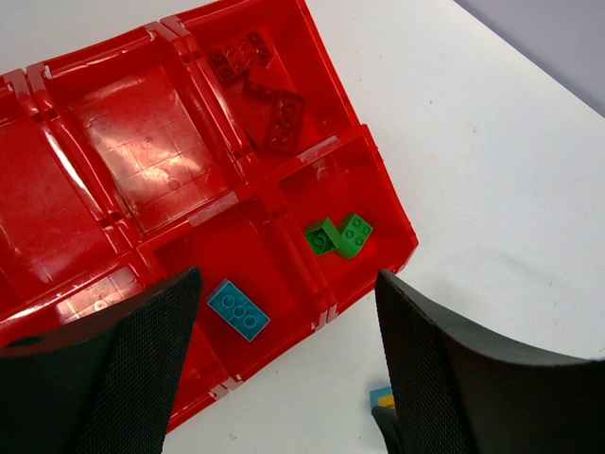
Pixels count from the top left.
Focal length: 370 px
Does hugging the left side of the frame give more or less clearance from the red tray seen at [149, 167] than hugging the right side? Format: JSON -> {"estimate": "less"}
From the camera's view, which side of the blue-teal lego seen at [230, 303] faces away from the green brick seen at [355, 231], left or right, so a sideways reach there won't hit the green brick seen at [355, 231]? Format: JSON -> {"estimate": "left"}
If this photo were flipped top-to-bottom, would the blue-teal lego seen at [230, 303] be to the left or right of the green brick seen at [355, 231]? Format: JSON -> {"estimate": "left"}
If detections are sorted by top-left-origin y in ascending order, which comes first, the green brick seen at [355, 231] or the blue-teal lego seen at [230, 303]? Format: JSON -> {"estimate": "the green brick"}
